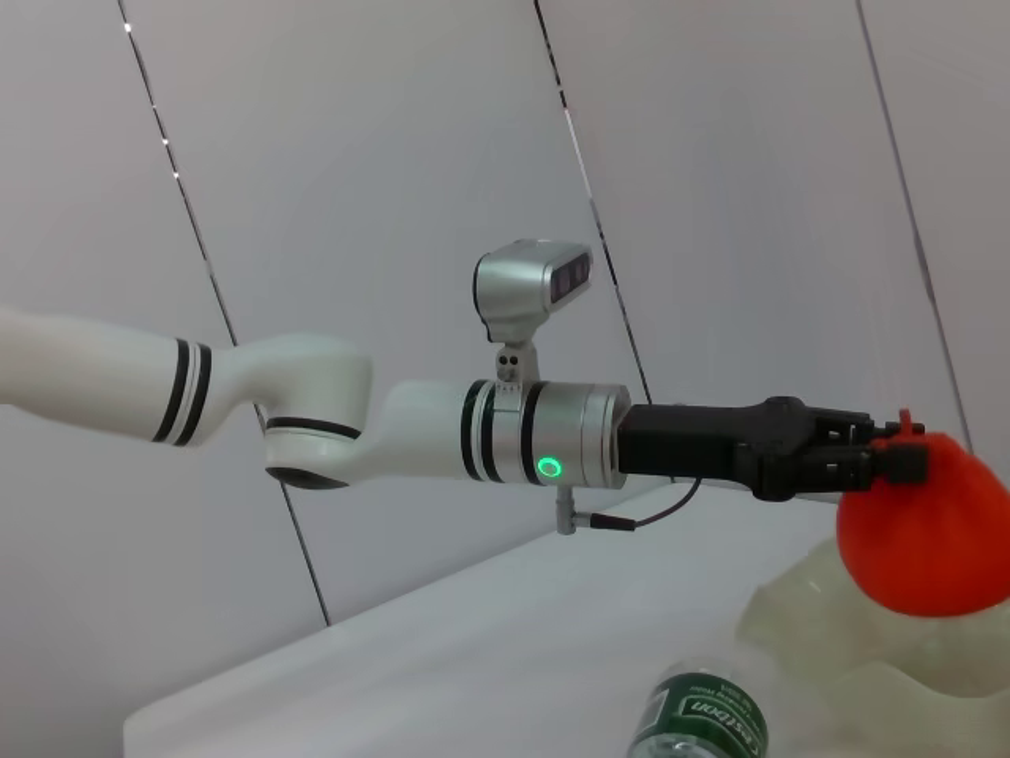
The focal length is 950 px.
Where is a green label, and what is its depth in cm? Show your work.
Pixel: (703, 706)
Edge pixels: (646, 711), (763, 717)
Size in pixels = √((763 − 646)² + (717 − 711)²) = 117 px
True size ≈ 5.2 cm
Depth = focal length × true size / size in pixels = 950 × 5.2 / 117 = 42.2 cm
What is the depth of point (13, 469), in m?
0.85
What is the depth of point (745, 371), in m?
0.93
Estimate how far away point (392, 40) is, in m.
0.97
